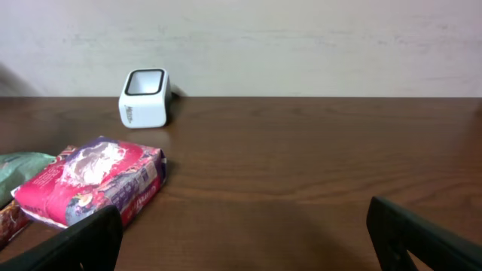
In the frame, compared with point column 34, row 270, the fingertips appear higher.
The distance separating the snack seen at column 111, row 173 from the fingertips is 24.3 cm.
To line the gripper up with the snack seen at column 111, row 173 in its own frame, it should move 15.1 cm left and 8.9 cm down.
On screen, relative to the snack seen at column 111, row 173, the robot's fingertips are lower.
